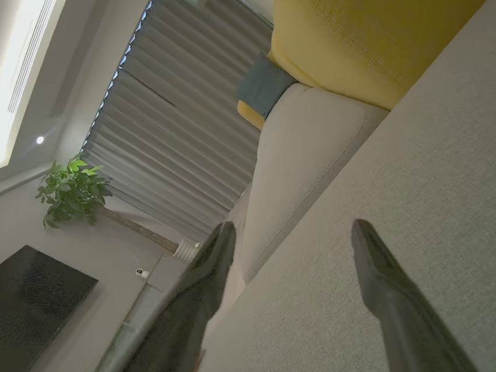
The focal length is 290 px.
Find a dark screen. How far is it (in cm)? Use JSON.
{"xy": [2, 313], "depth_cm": 208.3}
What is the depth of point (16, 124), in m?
2.774
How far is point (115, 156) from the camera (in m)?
3.843
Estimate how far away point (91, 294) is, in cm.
274.5
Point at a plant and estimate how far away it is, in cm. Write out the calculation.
Pixel: (72, 192)
Endpoints: (65, 163), (82, 220)
Size in the image = sqrt((82 - 65)^2 + (220 - 163)^2) = 59 px
Actual size ≈ 67.4 cm
Distance from the camera = focal length * actual size / size in the image = 290 * 67.4 / 59 = 331.3 cm
